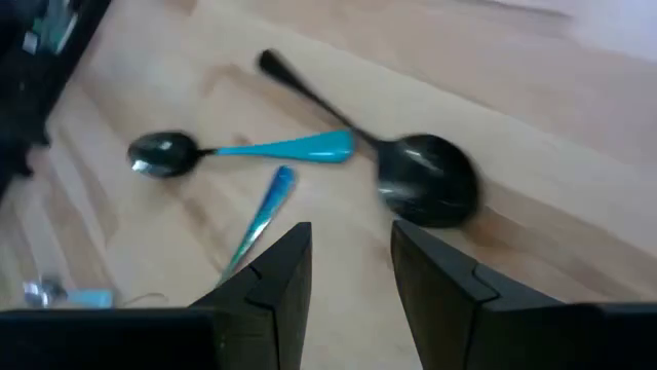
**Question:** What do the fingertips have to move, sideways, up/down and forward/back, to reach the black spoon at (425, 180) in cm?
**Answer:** 3.7cm right, 0.1cm up and 5.5cm forward

